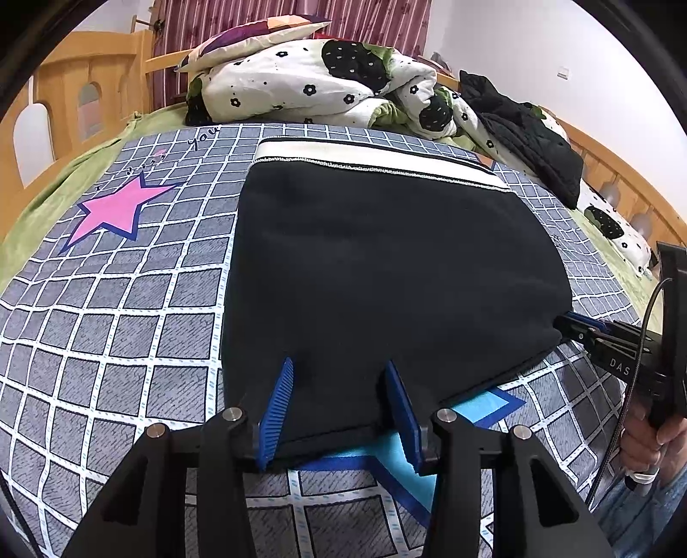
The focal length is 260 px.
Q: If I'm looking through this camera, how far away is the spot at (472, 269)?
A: about 18.0 centimetres
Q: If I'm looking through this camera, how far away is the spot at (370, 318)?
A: about 14.3 centimetres
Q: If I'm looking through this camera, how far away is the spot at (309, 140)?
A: about 24.5 centimetres
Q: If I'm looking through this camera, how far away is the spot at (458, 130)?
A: about 66.1 centimetres
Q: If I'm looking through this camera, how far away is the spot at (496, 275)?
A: about 18.0 centimetres
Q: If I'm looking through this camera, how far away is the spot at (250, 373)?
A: about 12.1 centimetres
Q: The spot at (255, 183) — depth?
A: about 21.4 centimetres
